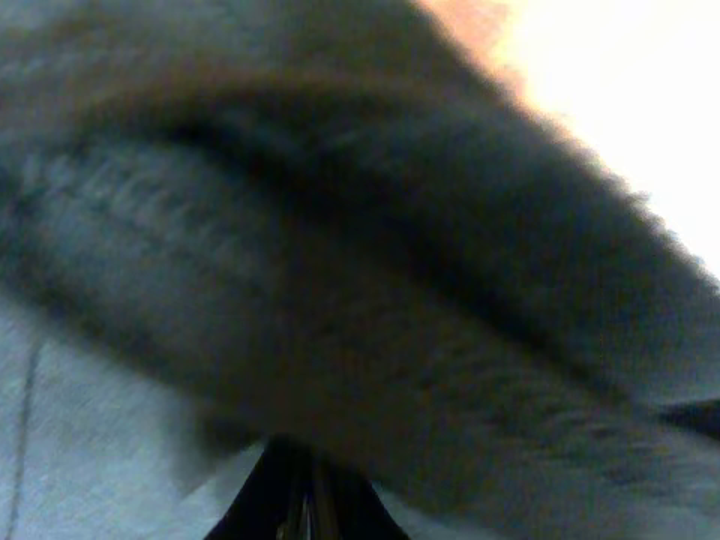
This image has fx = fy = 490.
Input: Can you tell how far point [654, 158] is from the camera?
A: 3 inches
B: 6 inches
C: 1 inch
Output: A
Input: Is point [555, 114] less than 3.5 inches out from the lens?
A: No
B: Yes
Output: B
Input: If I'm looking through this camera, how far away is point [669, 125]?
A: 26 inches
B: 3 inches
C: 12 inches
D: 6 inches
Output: B
